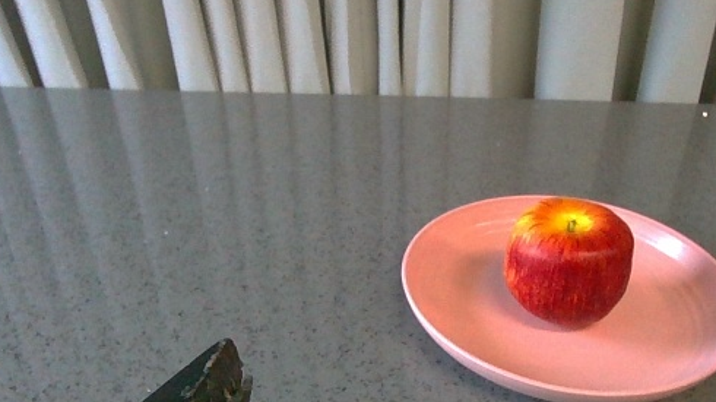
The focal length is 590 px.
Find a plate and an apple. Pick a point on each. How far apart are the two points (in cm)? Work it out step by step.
Plate: pixel (675, 326), depth ≈ 33.3 cm
Apple: pixel (572, 246), depth ≈ 30.4 cm
Gap in the image plane ≈ 8.3 cm
Depth gap = 33.3 - 30.4 = 2.9 cm
Total distance = sqrt(gap in the image plane^2 + depth gap^2) = sqrt(8.3^2 + 2.9^2) = 8.8 cm
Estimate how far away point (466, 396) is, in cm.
29.1
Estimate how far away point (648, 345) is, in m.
0.323
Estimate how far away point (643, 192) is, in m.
0.506
